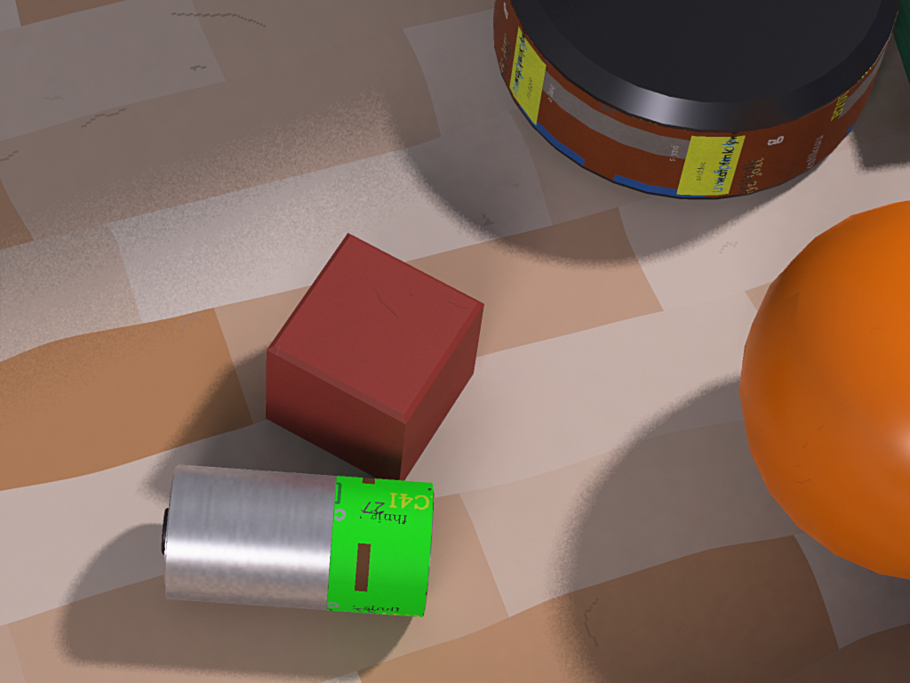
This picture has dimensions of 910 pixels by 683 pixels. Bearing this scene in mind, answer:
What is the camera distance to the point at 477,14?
59.6cm

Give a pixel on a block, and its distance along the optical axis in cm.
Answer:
(372, 359), 51.7 cm

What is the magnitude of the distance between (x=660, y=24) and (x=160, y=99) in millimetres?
110

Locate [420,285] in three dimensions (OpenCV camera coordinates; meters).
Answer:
(-0.007, -0.011, 0.525)

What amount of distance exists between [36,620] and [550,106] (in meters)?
0.152

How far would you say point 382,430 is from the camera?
1.704ft

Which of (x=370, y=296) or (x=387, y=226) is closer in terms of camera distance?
(x=370, y=296)

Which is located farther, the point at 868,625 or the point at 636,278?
the point at 636,278

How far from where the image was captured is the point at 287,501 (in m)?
0.507

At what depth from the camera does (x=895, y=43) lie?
600 mm

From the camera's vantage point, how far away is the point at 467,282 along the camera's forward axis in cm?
56.3

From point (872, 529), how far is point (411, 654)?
9.3cm

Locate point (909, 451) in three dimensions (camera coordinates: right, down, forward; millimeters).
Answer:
(82, 20, 485)

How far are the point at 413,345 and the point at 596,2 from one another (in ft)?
0.292

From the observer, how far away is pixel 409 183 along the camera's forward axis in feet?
1.882

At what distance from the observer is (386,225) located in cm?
56.8

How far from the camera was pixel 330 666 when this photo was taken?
1.703 feet
